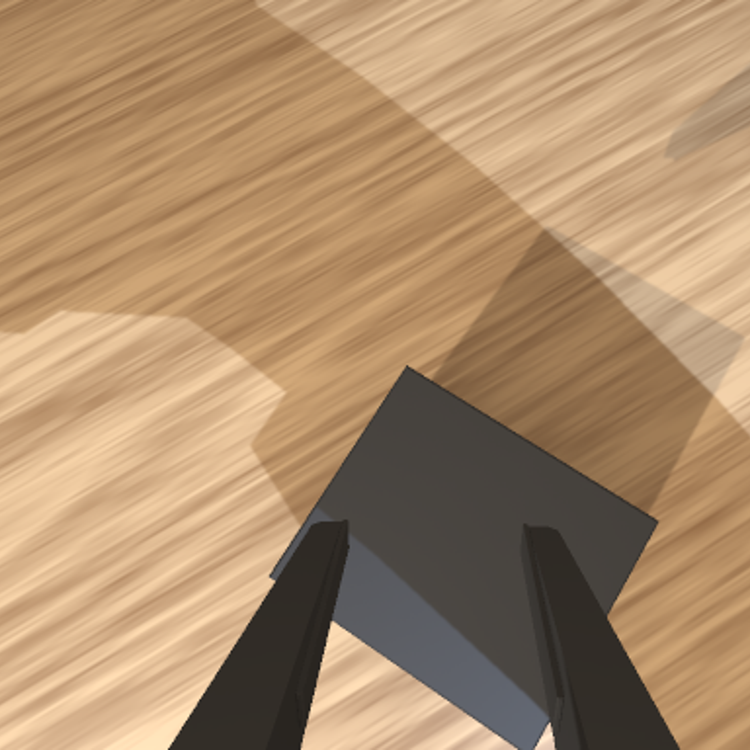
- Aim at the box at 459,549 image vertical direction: Down.
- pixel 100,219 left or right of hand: Left.
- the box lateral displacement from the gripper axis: 0.5 centimeters right.
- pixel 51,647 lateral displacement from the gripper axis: 13.1 centimeters left.
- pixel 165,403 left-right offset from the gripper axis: 10.0 centimeters left.
